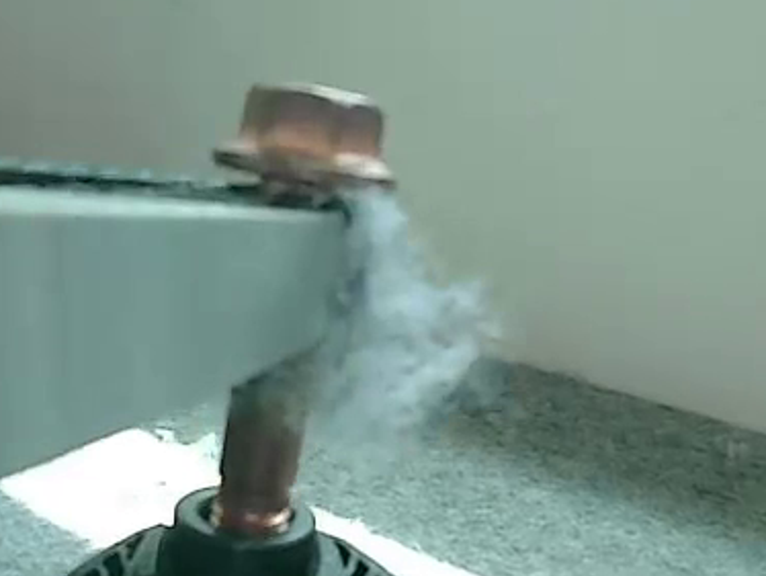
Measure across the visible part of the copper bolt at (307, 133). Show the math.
True size ~ 1.1 cm
Opposite edges: (302, 184), (312, 84)
Size in pixels = sqrt((312 - 302)**2 + (184 - 84)**2) = 100 px
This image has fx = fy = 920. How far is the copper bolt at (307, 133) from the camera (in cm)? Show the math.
Depth = focal length * true size / size in pixels = 920 * 1.1 / 100 = 10.1 cm
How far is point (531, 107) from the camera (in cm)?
45.5
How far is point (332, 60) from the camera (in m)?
0.510
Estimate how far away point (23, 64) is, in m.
0.659
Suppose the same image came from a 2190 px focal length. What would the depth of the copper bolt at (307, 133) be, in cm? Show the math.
Depth = focal length * true size / size in pixels = 2190 * 1.1 / 100 = 24.1 cm
